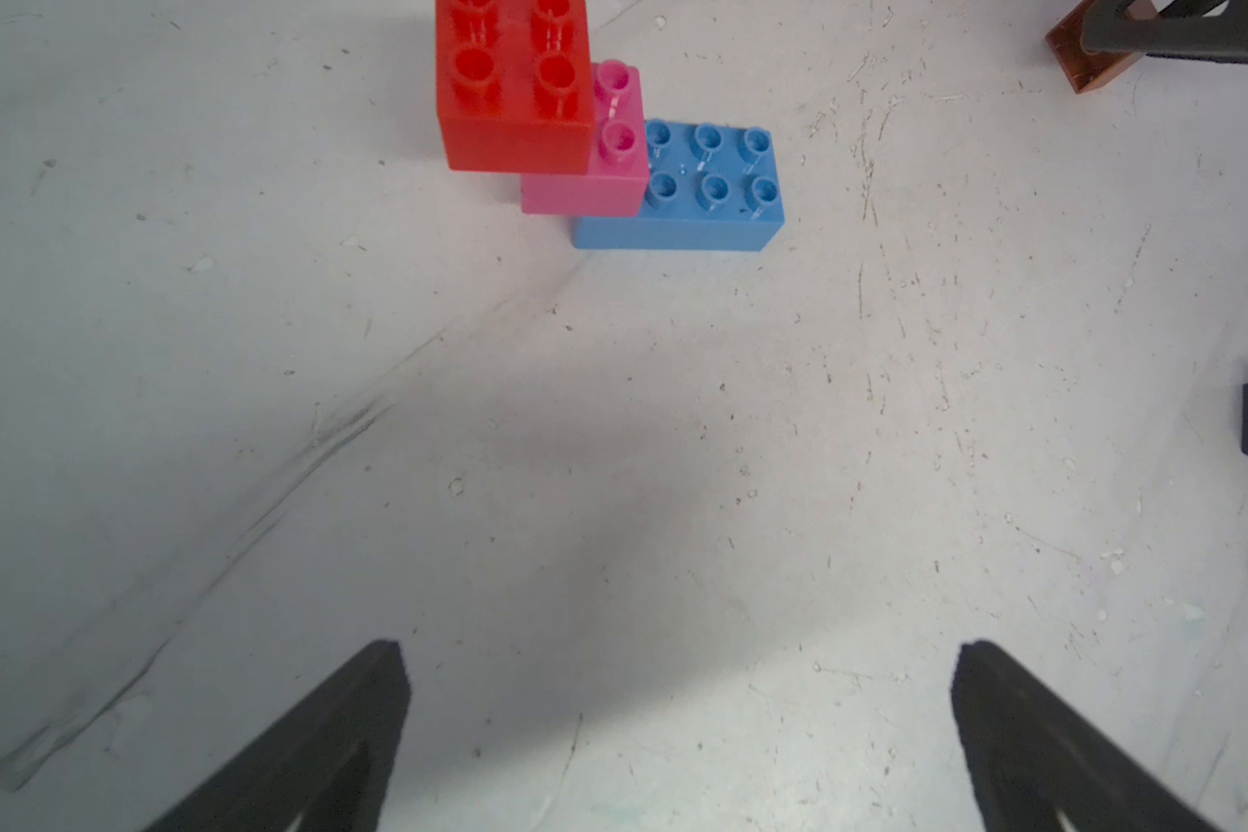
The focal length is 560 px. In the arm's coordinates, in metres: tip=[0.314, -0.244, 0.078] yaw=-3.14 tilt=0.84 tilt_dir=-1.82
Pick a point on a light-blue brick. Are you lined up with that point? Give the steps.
Light-blue brick: pixel (714, 203)
Going straight down, the gripper lands at: (626, 634)
Error right in the picture: about 0.016 m
Error up in the picture: about 0.109 m
Picture right, in the arm's axes = (cos(yaw), sin(yaw)) = (cos(-3.14), sin(-3.14)) = (-1.000, -0.002)
Picture up, in the arm's axes = (-sin(yaw), cos(yaw)) = (0.002, -1.000)
Move = error right * picture right + error up * picture up = 0.016 * (-1.000, -0.002) + 0.109 * (0.002, -1.000) = (-0.016, -0.109) m
Goal = tip + move = (0.314, -0.244) + (-0.016, -0.109) = (0.298, -0.353) m
Distance to move = sqrt((-0.016)^2 + (-0.109)^2) = 0.110 m
Lined up (within 0.02 m)? 0.110 >= 0.02, so no
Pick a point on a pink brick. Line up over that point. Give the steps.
Pink brick: pixel (609, 189)
Going straight down, the gripper lands at: (626, 634)
Error right in the picture: about -0.015 m
Error up in the picture: about 0.101 m
Picture right, in the arm's axes = (cos(yaw), sin(yaw)) = (cos(-3.14), sin(-3.14)) = (-1.000, -0.002)
Picture up, in the arm's axes = (-sin(yaw), cos(yaw)) = (0.002, -1.000)
Move = error right * picture right + error up * picture up = -0.015 * (-1.000, -0.002) + 0.101 * (0.002, -1.000) = (0.015, -0.101) m
Goal = tip + move = (0.314, -0.244) + (0.015, -0.101) = (0.329, -0.345) m
Distance to move = sqrt(0.015^2 + (-0.101)^2) = 0.102 m
Lined up to begin with (within 0.02 m)? 0.102 >= 0.02, so no
